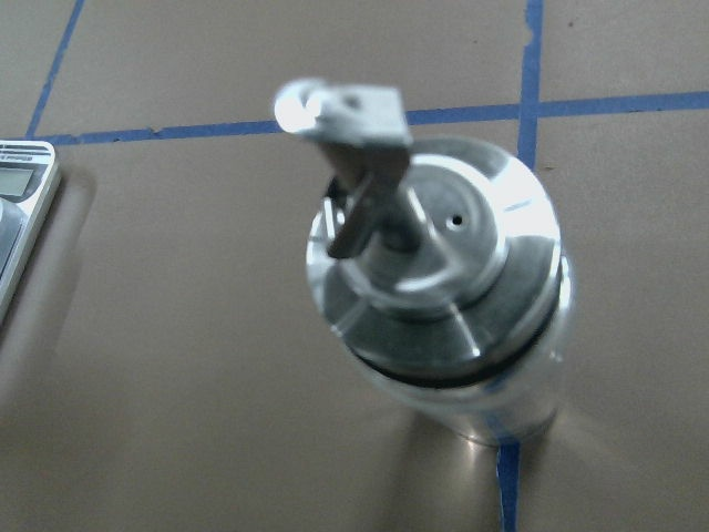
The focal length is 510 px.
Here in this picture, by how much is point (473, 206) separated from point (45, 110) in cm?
44.8

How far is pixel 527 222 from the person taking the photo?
0.333 ft

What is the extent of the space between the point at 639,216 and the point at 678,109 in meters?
0.06

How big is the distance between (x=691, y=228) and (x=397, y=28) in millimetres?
216

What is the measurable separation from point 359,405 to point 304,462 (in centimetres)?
4.1

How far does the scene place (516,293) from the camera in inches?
3.88

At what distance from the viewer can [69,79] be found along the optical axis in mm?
431

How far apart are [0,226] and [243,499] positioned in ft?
0.80

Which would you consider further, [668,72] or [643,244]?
[668,72]

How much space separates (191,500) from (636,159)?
11.57 inches

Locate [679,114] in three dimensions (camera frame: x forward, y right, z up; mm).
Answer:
(263, 167, 77)

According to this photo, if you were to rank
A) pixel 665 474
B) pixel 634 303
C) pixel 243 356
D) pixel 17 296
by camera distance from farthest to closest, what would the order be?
1. pixel 17 296
2. pixel 243 356
3. pixel 634 303
4. pixel 665 474

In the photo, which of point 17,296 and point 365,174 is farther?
point 17,296

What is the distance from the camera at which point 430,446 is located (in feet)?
0.81

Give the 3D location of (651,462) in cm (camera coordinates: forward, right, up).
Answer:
(21.7, 12.6, -8.4)

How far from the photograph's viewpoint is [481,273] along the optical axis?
97 mm

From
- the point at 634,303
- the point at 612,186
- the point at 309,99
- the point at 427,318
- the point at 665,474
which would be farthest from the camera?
the point at 612,186

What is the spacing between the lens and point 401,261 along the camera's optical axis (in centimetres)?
9.9

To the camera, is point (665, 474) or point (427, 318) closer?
point (427, 318)

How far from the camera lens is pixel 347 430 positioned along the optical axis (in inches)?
10.27

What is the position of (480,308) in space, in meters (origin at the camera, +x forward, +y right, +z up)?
(0.099, 0.024, -0.009)

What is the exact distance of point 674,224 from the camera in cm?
24.6

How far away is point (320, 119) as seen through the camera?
0.220 ft
